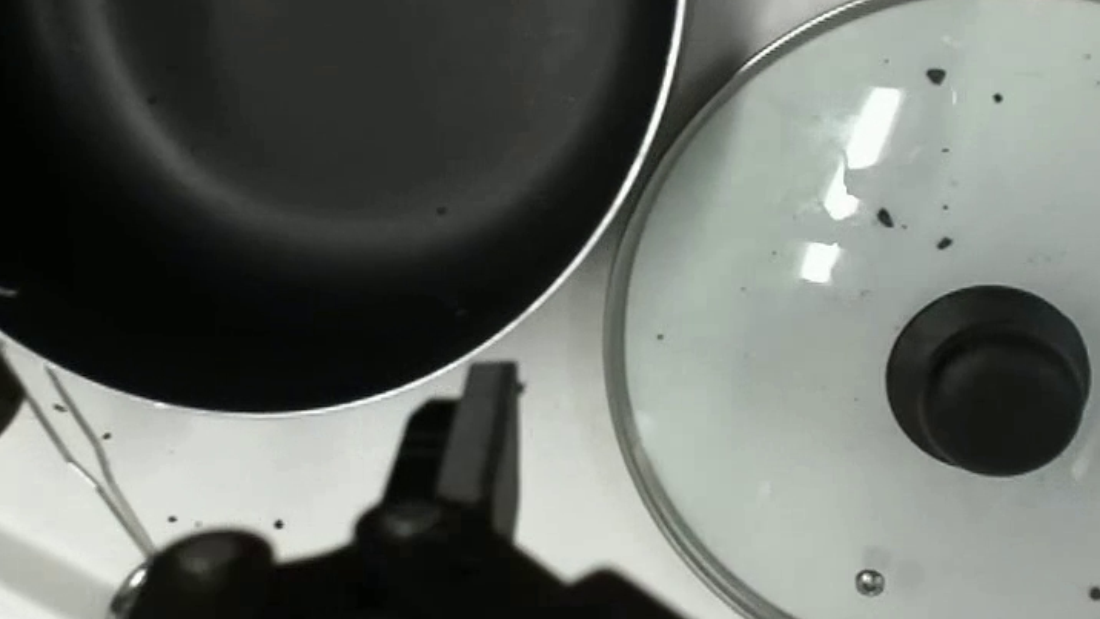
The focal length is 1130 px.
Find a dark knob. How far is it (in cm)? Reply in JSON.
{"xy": [987, 361], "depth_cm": 34.2}
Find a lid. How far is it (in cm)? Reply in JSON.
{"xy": [1000, 200], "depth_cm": 37.2}
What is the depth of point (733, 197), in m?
0.386
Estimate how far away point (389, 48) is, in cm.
39.5
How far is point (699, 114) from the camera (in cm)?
37.7
